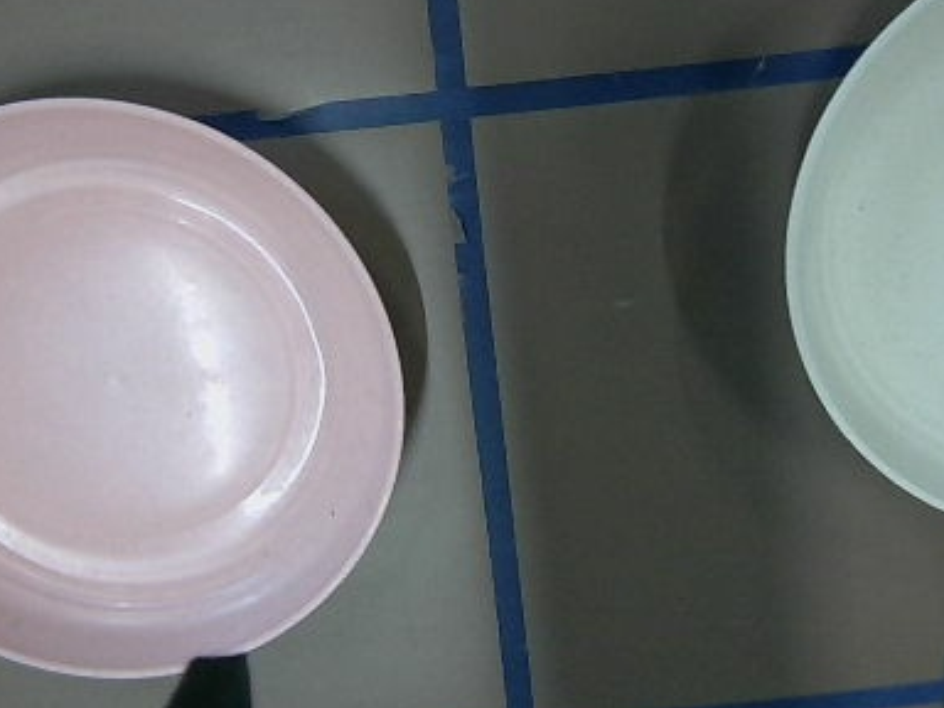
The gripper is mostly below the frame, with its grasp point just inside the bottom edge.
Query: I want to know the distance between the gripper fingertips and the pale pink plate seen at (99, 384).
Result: 23.3 centimeters
